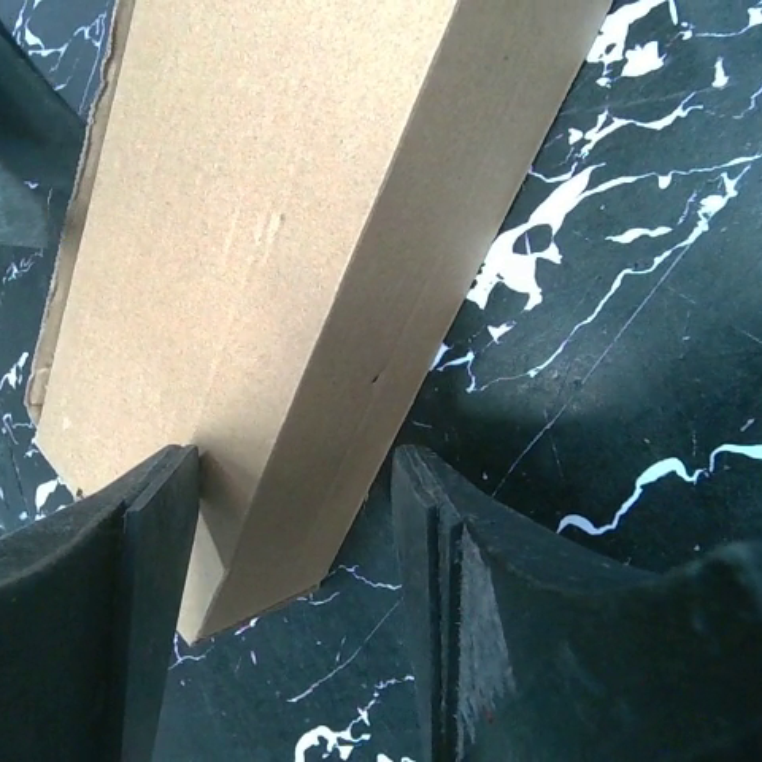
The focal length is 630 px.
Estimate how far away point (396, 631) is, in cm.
17.7
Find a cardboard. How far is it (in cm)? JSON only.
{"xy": [300, 181], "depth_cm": 12.3}
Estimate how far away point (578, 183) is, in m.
0.14
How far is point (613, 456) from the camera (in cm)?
13.7
